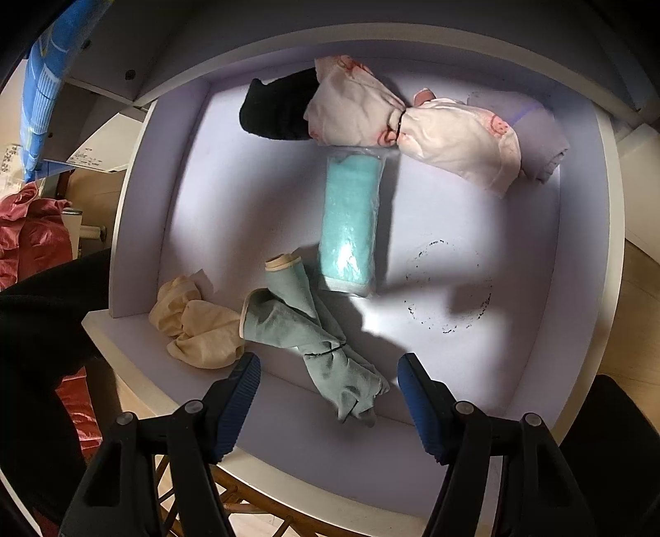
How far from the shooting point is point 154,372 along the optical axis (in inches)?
7.72

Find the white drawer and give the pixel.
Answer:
(586,231)

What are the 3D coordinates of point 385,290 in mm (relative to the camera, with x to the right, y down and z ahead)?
(50, 2, 218)

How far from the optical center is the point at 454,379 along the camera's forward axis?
0.201m

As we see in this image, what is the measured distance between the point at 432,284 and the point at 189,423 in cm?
19.9

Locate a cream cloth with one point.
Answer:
(198, 326)

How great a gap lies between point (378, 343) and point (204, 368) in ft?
0.586

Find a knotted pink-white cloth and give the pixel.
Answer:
[413, 124]

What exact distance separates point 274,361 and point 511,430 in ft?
0.758

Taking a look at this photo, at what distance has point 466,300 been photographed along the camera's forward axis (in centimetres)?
19.4

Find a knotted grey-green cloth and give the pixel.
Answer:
[305,326]

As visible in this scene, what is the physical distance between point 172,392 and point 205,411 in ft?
0.497

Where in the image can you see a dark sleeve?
(37, 331)

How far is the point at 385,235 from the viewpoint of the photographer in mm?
214

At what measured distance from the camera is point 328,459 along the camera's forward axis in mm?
158

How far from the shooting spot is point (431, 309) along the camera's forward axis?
20.6cm

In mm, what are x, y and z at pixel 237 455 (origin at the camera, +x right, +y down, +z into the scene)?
(-63, 117, 141)

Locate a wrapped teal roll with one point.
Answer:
(351, 223)

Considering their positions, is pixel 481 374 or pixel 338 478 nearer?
pixel 338 478

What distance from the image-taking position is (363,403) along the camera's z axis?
18.9cm

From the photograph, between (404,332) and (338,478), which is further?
(404,332)

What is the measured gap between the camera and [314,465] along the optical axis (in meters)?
0.149
